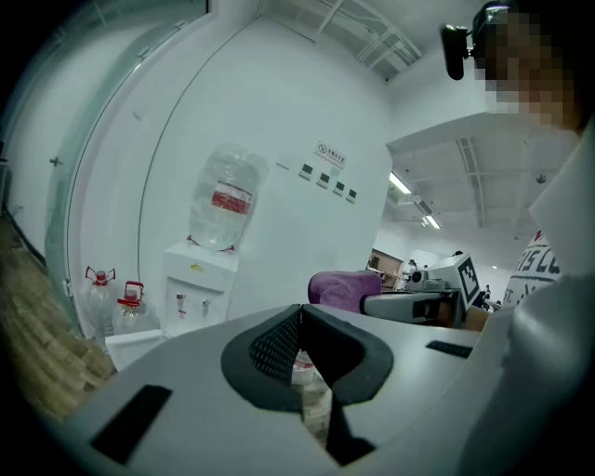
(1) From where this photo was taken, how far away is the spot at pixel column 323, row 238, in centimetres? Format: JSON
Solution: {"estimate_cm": 91.5}
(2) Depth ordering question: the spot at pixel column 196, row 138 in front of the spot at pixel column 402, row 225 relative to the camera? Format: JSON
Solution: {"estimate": true}
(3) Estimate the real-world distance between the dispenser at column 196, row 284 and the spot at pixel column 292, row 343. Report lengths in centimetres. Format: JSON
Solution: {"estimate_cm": 55.2}
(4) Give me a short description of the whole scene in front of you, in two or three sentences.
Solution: I'm looking through a wide-angle lens at a white-walled indoor space, with a water dispenser against the wall and large bottles with red handles on the floor beside it. Black gripper fingers are in the foreground, with something purple and some equipment beyond them. A person whose face is blurred out is at the right edge, and ceiling lights are on in the background.
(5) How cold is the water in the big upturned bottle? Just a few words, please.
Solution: Can't tell from a photo.
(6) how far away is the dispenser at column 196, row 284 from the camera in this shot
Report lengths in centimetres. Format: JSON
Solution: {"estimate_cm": 46.2}
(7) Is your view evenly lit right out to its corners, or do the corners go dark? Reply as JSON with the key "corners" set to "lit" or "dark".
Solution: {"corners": "dark"}
